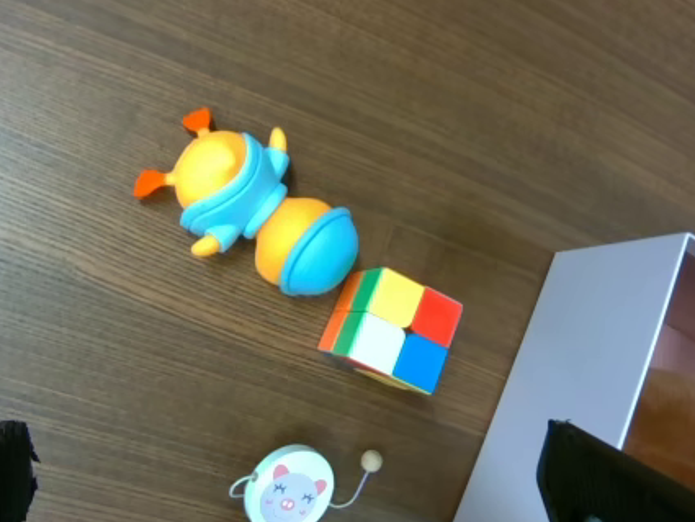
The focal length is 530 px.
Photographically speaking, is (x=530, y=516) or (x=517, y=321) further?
(x=517, y=321)

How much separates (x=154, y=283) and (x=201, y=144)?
8.0 centimetres

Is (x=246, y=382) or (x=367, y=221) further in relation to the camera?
(x=367, y=221)

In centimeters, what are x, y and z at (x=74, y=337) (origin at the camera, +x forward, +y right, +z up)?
(25.9, -14.1, -4.0)

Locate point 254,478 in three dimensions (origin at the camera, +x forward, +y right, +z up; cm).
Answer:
(26.6, -4.8, -11.0)

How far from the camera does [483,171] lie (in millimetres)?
359

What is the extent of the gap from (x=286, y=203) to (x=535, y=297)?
185 mm

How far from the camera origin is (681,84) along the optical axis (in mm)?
432

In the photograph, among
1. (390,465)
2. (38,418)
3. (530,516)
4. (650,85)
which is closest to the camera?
(38,418)

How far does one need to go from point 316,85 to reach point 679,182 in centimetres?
28.5

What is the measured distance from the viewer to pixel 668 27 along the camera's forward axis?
0.433 m

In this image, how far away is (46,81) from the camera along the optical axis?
0.877ft

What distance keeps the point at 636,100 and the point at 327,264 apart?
0.292 metres

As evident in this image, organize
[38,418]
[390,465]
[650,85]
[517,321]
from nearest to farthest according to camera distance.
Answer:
[38,418] < [390,465] < [517,321] < [650,85]

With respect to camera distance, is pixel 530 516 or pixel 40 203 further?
pixel 530 516

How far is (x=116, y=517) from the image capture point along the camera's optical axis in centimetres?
25.8

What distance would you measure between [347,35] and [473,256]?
0.527 ft

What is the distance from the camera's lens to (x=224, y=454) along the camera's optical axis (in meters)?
0.281

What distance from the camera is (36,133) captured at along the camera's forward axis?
0.862ft

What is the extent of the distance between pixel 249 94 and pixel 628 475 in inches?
11.04

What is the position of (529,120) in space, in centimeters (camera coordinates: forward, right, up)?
(37.7, 12.3, 9.6)

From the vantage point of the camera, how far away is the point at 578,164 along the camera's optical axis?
38.8 centimetres

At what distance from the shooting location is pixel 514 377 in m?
0.345
